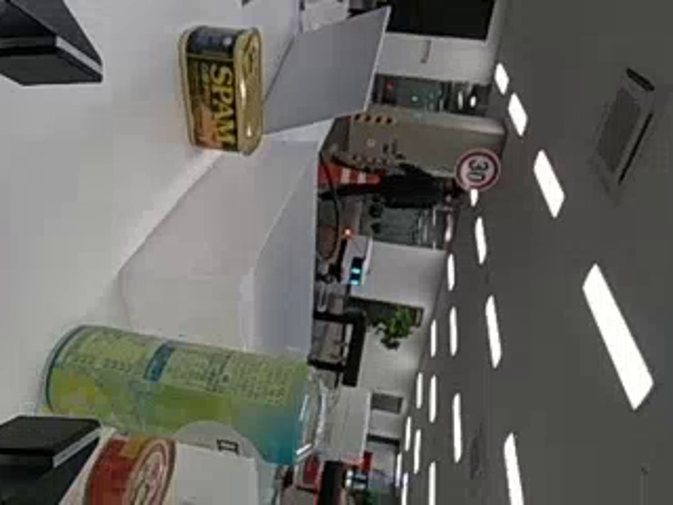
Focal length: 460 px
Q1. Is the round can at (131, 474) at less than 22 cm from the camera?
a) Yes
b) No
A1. b) No

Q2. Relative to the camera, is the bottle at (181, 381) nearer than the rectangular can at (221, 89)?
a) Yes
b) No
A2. a) Yes

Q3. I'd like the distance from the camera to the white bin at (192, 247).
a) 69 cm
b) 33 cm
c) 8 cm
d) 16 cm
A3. b) 33 cm

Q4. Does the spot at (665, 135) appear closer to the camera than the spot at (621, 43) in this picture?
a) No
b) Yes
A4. b) Yes

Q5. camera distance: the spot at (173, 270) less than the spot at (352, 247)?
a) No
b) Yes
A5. b) Yes

